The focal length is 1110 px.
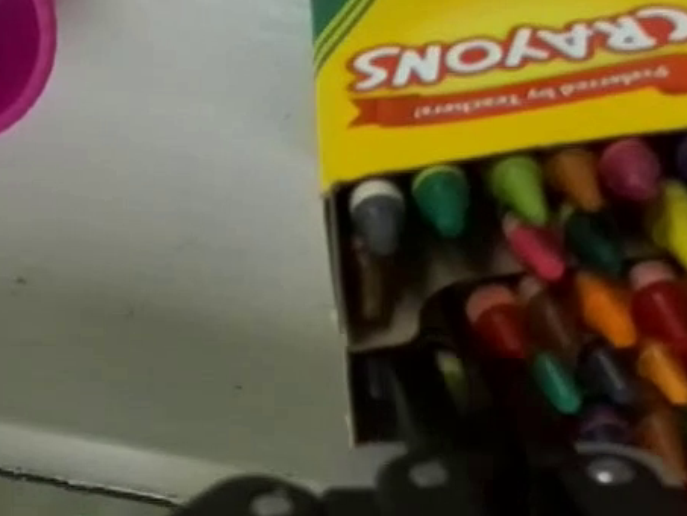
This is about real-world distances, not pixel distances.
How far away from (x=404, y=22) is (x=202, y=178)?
82mm

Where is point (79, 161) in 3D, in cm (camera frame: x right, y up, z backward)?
(-6.5, 2.4, -27.1)

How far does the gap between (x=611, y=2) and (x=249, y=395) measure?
0.16 meters

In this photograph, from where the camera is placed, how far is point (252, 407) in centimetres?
32.6

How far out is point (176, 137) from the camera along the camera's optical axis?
0.27 metres

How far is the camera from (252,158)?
10.75 inches

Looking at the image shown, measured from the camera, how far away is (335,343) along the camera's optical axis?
1.025 feet

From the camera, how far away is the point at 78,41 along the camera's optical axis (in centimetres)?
25.1

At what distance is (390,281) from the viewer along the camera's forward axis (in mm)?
176

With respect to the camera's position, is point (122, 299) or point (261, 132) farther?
point (122, 299)

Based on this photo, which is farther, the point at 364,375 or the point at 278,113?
the point at 278,113

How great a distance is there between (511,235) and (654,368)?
30 mm

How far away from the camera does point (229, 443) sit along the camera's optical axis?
336mm

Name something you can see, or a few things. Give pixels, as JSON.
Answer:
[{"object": "small yellow-green strip", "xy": [452, 377]}]

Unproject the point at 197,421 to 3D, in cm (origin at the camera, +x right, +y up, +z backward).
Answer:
(-4.4, -4.9, -32.9)

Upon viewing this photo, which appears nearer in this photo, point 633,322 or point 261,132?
point 633,322

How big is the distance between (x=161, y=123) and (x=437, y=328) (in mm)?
114

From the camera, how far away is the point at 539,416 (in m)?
0.14
